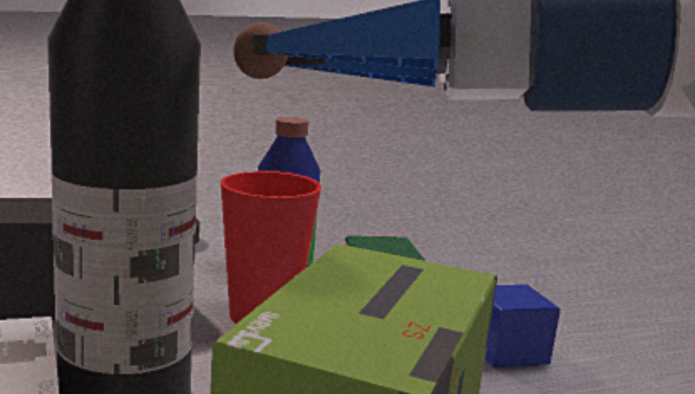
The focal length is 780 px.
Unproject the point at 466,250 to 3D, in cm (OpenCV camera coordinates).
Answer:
(12.3, 5.8, 86.6)

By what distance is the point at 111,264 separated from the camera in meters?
0.434

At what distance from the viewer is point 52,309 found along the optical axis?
59.7 cm

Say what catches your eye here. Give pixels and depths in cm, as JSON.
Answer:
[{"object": "cup", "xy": [265, 233], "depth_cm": 59.2}, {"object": "box", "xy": [20, 259], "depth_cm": 57.9}]

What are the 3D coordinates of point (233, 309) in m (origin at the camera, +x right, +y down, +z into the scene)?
(-0.093, 0.091, 0.628)

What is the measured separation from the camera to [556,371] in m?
0.611

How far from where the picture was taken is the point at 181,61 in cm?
42.6

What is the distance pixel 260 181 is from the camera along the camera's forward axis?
654mm

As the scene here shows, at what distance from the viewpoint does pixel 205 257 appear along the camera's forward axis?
0.772 meters

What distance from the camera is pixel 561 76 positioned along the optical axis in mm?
430

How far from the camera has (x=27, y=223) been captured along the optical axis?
57.3 centimetres
